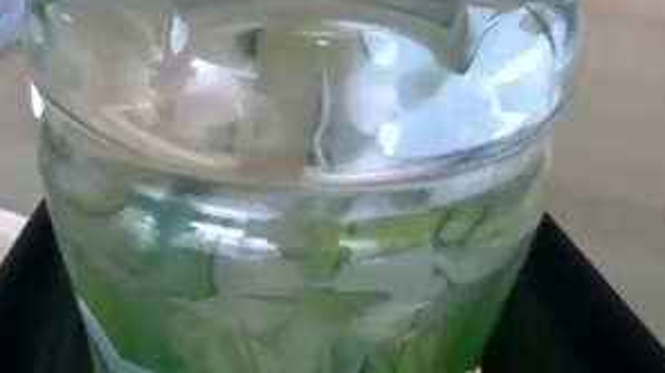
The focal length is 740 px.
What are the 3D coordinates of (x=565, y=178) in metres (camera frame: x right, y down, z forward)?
(0.114, -0.004, 0.386)

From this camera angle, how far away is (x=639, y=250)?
1.133ft

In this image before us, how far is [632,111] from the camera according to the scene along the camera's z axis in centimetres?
44.4

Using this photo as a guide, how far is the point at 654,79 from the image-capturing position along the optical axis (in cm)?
47.9

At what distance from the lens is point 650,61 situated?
0.499 meters

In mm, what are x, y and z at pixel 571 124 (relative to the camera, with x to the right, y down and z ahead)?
(130, -34, 428)

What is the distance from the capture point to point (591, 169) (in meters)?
0.395

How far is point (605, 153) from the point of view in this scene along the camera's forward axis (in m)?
0.408

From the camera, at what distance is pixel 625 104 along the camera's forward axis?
45.1 cm

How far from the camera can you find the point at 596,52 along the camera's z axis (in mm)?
503

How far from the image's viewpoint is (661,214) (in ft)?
1.207
